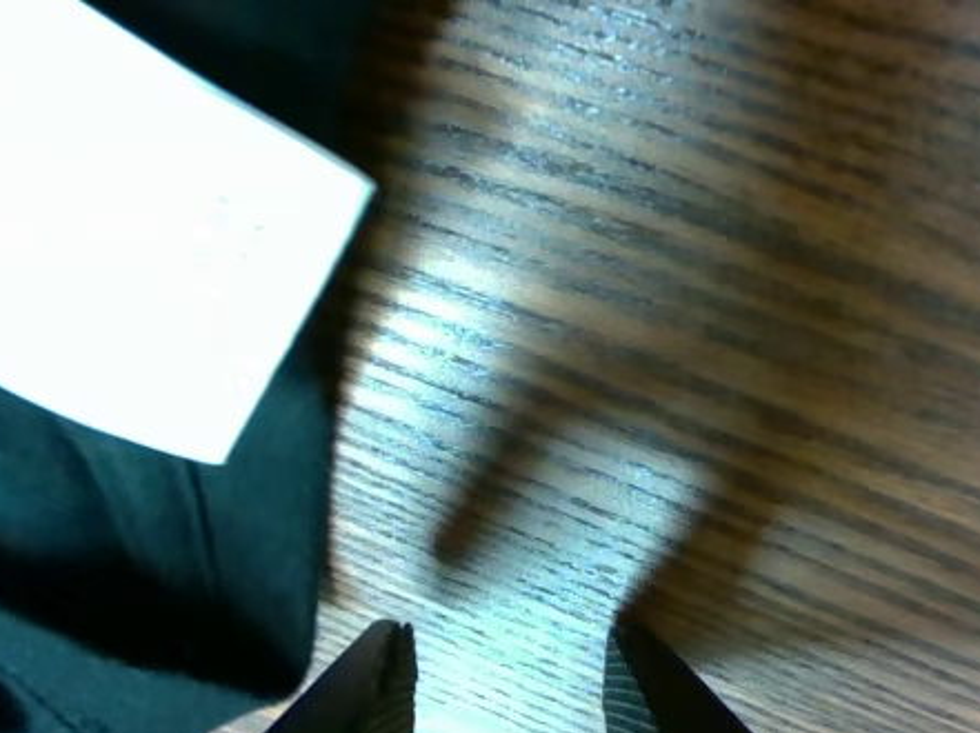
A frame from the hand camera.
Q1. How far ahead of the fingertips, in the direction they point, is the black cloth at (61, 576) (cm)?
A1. 2.2

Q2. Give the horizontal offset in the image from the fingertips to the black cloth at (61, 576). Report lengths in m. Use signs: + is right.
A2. -0.073

